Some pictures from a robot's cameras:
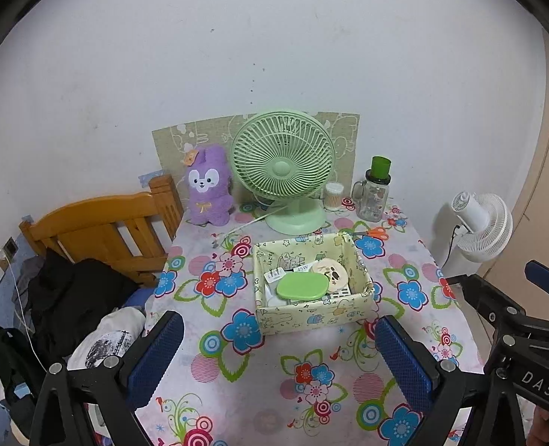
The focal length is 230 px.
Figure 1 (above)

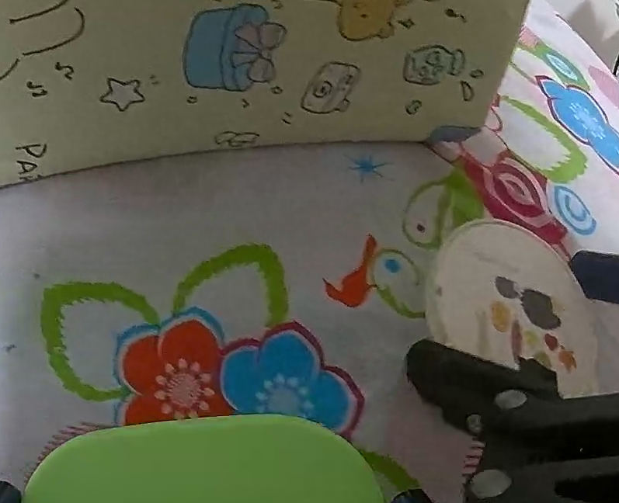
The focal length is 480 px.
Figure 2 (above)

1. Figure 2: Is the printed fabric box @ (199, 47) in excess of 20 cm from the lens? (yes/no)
no
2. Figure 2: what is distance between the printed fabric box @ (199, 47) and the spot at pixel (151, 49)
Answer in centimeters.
The distance is about 1.3 cm.
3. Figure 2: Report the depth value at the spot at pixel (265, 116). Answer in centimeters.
Roughly 15.6 cm.
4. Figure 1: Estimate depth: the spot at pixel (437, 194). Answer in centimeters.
Somewhere near 75.6 cm.
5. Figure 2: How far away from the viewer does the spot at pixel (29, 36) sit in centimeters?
Maybe 10.1 cm.
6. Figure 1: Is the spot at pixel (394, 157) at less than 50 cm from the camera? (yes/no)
no
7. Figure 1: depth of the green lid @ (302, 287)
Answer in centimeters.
Roughly 38.2 cm from the viewpoint.
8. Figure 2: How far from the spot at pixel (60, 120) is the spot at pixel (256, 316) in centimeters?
The distance is about 8.5 cm.
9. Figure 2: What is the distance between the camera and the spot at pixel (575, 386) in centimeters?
I'd say 14.5 cm.
